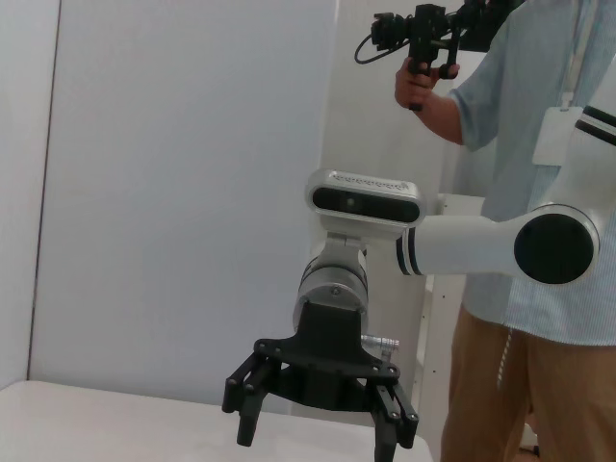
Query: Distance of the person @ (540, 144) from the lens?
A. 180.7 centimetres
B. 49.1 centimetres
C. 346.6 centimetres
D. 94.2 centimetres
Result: D. 94.2 centimetres
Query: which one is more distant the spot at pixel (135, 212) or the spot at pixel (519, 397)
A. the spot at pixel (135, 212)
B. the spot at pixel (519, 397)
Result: B. the spot at pixel (519, 397)
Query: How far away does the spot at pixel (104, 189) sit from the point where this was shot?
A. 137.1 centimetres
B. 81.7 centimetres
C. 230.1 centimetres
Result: B. 81.7 centimetres
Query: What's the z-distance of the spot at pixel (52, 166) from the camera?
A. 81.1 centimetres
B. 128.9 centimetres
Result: A. 81.1 centimetres
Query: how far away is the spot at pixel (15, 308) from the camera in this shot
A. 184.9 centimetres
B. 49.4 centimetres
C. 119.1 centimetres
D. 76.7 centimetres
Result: D. 76.7 centimetres
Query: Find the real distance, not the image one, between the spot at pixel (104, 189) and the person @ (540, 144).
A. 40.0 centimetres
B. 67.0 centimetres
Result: B. 67.0 centimetres
